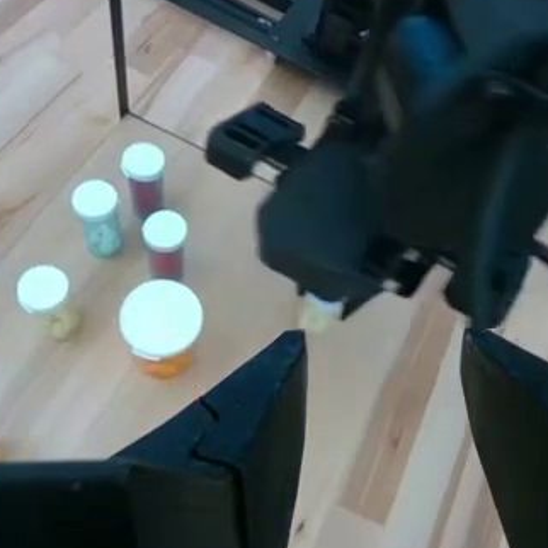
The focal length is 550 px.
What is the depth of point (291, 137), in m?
0.304
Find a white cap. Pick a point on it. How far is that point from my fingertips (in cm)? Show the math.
Where the fingertips would meet: at (385, 355), depth ≈ 11.0 cm
White cap: at (160, 310), depth ≈ 31.3 cm
Ahead = object depth − fingertip depth = 31.3 − 11.0 = 20.3 cm
Right of the fingertips ≈ -10.9 cm
Down from the fingertips ≈ 1.0 cm
Distance = √(ahead² + right² + down²) = √(20.3² + (-10.9)² + 1.0²) = 23.1 cm
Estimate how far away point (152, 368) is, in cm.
33.5
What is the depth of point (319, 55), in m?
0.551
